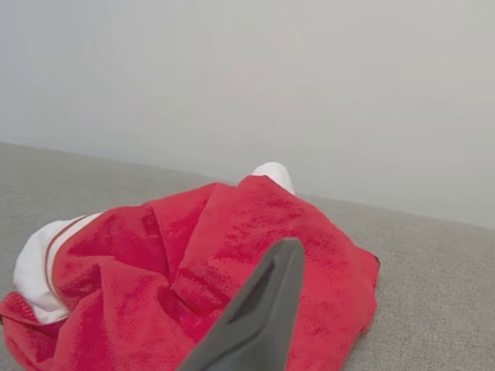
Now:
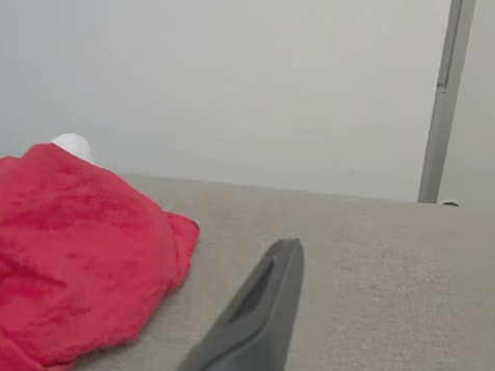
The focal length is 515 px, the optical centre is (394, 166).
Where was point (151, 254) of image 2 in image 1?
[348, 296]
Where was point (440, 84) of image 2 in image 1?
out of view
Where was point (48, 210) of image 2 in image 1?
[256, 243]
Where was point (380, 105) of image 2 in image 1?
out of view
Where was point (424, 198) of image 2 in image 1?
out of view
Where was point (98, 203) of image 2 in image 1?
[301, 238]
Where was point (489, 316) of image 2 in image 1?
out of view
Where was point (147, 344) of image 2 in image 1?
out of view
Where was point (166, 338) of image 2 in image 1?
out of view
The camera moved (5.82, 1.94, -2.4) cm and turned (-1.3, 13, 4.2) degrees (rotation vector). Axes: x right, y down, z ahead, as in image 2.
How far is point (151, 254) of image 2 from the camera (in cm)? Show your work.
Match in image 1: (348, 296)
Lens distortion: small
Without the rotation = (348, 296) rotated by (1.3, -13, -4.2) degrees = (236, 297)
Parallax in x = 236 − 151 = 85 px
Pixels from centre = 236 − 394 = -158 px
Depth = (focal length × move right − pixels from centre × move ahead) ÷ parallax = (515 × 5.82 − (-158) × (-2.4)) ÷ 85 = (2997.3 − 379.2) ÷ 85 = 2618.1 ÷ 85 = 30.8 cm
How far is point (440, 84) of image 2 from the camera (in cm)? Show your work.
Match in image 1: out of view, so can't triangulate
Depth ≈ 72.6 cm
